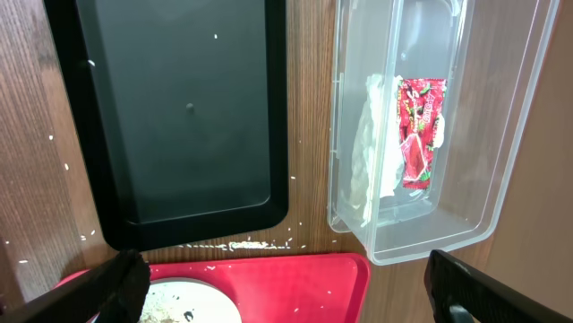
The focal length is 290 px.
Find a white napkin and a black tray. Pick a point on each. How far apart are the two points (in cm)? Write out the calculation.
White napkin: pixel (367, 153), depth ~ 30.3 cm
Black tray: pixel (179, 117), depth ~ 29.6 cm
Gap in the image plane ~ 19.7 cm
Depth gap = 30.3 - 29.6 = 0.7 cm
Distance = sqrt(gap in the image plane**2 + depth gap**2) = sqrt(19.7**2 + 0.7**2) = 19.7 cm
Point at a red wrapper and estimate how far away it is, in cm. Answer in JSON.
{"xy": [419, 130], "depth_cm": 34.4}
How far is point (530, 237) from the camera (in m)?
0.49
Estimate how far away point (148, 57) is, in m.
0.27
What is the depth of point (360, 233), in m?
0.32
